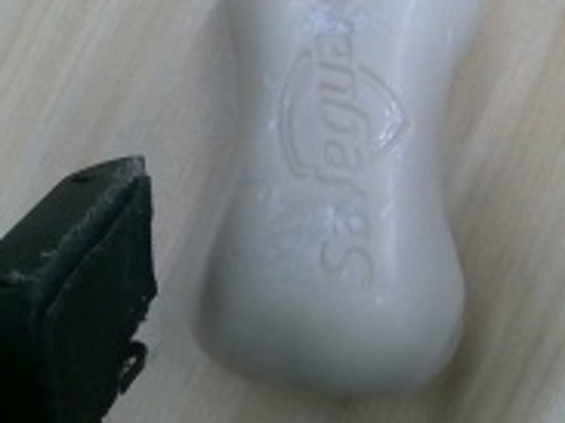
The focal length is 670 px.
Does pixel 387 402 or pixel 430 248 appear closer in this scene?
pixel 430 248

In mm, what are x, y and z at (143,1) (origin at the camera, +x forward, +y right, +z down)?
(156, -33, -50)

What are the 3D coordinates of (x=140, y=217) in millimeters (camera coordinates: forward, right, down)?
(95, -20, 1)

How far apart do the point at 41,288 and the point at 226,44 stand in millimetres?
95

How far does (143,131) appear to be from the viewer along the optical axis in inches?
5.99

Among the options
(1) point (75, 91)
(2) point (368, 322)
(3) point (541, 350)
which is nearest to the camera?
(2) point (368, 322)

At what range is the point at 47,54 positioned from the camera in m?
0.158

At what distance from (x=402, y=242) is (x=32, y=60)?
10.0cm

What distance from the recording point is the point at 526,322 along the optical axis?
13.5 centimetres

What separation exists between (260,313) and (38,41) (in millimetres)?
90

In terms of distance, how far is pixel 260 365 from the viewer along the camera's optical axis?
11.9cm

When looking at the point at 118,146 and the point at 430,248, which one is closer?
the point at 430,248

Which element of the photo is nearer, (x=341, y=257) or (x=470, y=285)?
(x=341, y=257)

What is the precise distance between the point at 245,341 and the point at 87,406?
4.1cm

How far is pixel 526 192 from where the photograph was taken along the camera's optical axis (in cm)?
13.8

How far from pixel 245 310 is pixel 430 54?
2.21 inches

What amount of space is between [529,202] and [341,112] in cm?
5.0

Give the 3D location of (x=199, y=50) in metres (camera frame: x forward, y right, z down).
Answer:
(0.153, -0.019, -0.037)

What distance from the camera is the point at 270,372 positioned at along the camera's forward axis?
119mm

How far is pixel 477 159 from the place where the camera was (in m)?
0.141

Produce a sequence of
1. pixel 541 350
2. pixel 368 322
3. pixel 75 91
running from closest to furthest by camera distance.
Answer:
1. pixel 368 322
2. pixel 541 350
3. pixel 75 91

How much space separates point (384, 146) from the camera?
11.5 cm

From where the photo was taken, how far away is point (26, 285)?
0.069 meters
